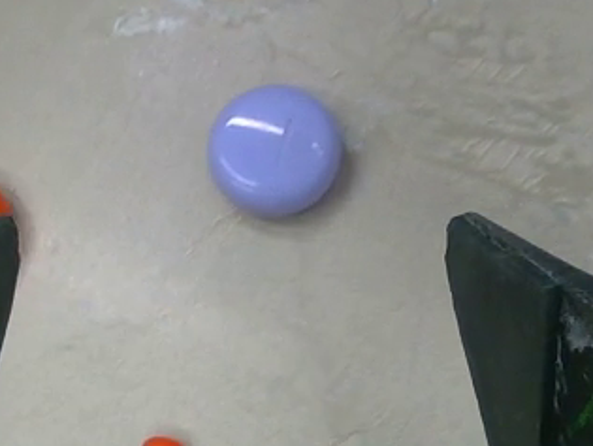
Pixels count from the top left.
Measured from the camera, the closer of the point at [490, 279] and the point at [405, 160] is the point at [490, 279].
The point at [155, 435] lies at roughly 10.7 inches from the camera.
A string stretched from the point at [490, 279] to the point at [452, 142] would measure 6.2 inches.
